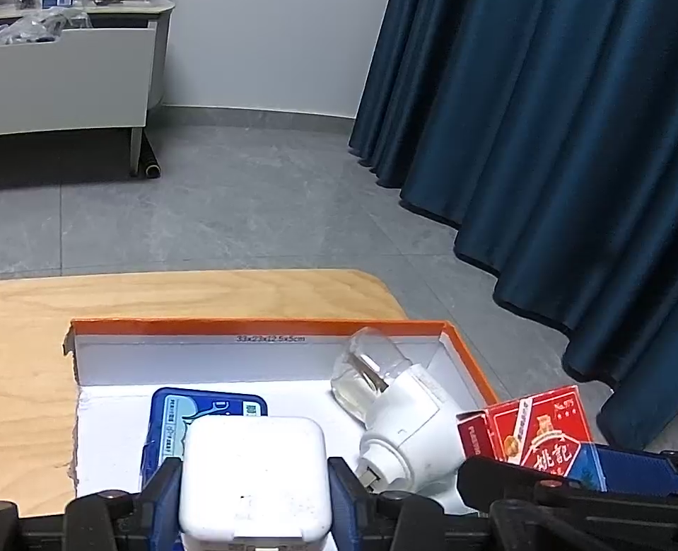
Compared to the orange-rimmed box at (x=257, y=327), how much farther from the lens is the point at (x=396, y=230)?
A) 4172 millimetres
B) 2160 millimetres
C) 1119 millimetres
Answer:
C
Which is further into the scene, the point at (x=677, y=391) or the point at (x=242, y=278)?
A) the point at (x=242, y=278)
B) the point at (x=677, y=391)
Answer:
B
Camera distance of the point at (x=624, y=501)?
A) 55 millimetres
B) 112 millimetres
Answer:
B
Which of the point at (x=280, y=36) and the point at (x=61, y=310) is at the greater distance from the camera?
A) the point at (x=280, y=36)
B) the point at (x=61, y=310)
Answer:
A
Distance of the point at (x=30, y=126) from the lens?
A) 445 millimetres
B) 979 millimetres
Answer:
B
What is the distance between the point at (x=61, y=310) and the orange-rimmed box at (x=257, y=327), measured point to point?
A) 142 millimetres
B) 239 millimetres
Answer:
A
